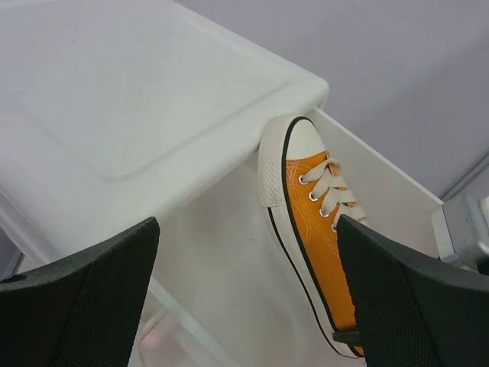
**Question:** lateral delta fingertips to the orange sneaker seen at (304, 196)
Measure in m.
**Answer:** Right: 0.050 metres.

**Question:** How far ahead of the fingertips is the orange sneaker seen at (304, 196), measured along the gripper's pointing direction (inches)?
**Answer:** 3.1 inches.

